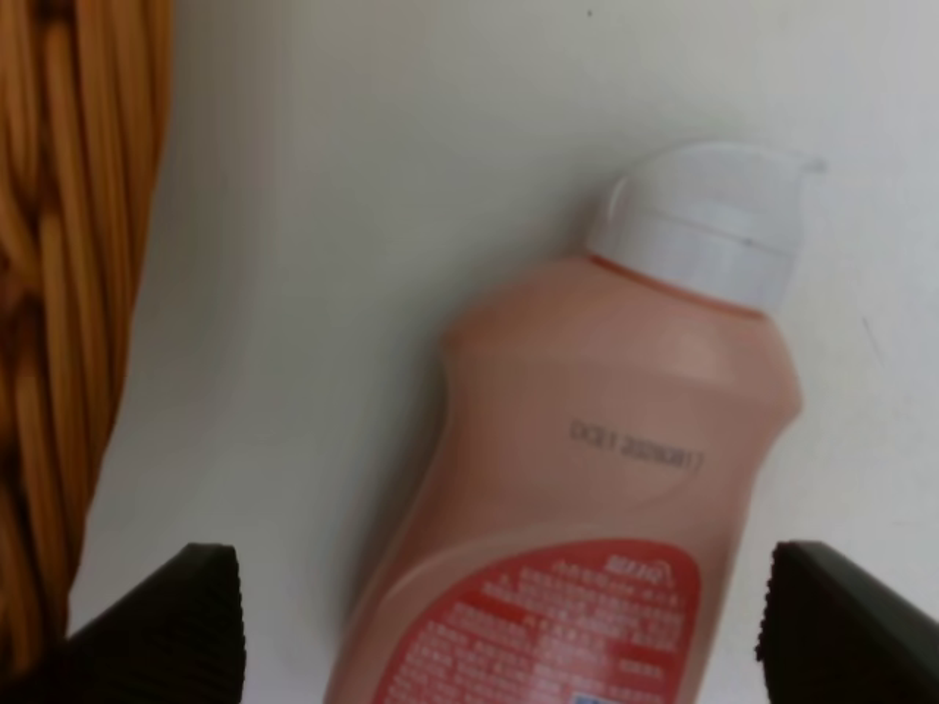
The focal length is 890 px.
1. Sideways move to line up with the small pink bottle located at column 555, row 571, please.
0.6 centimeters right
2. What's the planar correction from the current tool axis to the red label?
1.0 centimeters right, 0.1 centimeters down
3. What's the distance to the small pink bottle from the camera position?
~11.5 centimeters
